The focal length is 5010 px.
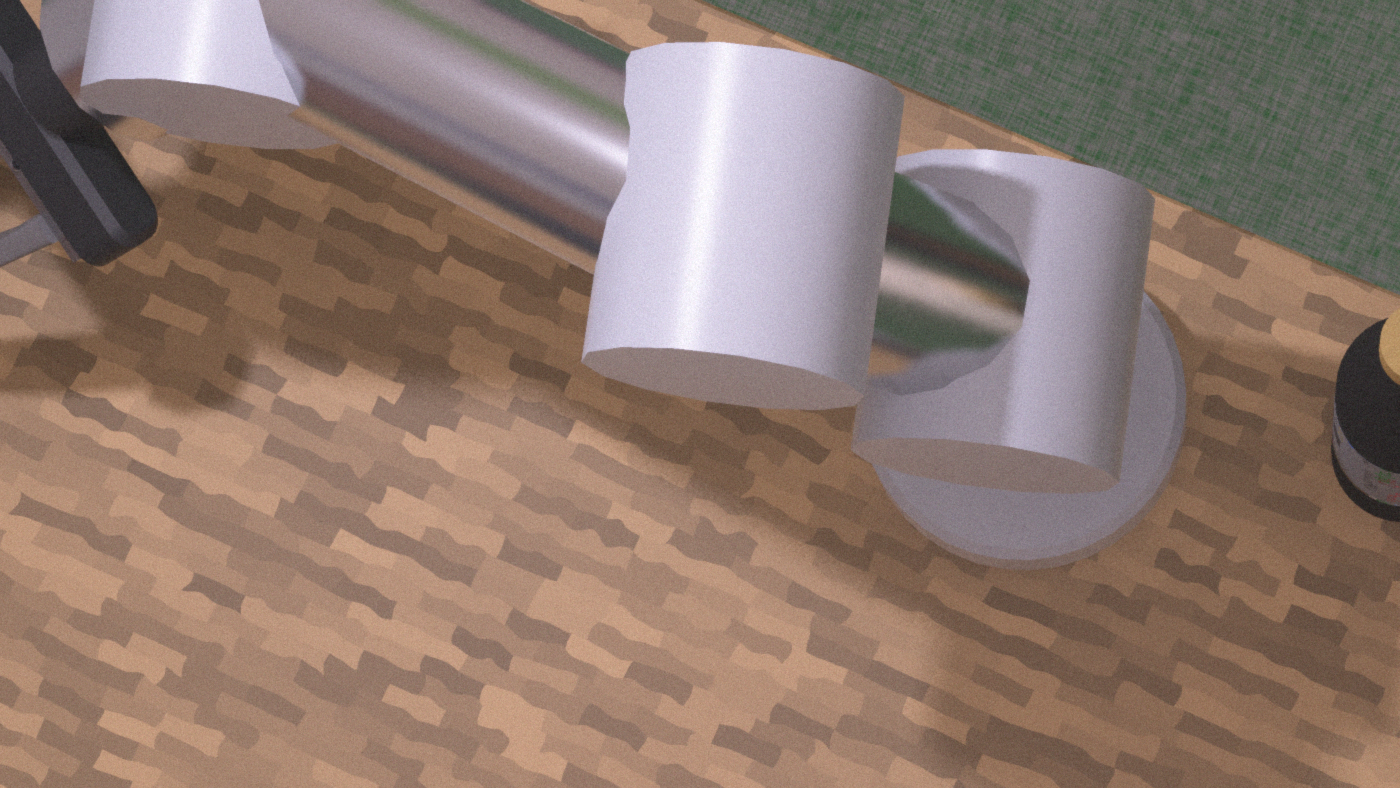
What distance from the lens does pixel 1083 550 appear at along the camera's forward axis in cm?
206.3

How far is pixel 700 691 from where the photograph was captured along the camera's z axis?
209.5 cm

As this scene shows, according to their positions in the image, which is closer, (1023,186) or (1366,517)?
(1023,186)

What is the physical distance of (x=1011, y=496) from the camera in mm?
2060

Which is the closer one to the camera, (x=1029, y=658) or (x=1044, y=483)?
(x=1044, y=483)

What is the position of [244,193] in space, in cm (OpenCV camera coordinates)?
(-19.6, -8.6, 215.7)

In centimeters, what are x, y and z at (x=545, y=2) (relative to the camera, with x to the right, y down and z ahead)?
(-6.7, -16.9, 215.8)

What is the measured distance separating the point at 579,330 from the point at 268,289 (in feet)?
0.447

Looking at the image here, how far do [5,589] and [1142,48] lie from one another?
0.987m

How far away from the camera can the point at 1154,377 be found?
2.063m

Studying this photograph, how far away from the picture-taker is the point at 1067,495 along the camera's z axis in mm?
2058

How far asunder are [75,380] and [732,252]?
480 millimetres

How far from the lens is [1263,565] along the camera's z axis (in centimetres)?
207.9

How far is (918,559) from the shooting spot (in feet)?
6.873

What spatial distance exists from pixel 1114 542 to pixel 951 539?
7.2 cm

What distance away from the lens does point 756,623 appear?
2097 millimetres

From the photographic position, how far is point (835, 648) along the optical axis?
2.092 meters

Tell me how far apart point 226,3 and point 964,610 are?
0.437 m

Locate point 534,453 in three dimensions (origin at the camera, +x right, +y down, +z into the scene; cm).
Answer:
(-7.0, 2.5, 212.1)

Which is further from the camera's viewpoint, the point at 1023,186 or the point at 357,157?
the point at 357,157

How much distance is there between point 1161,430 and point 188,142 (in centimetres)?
44.2
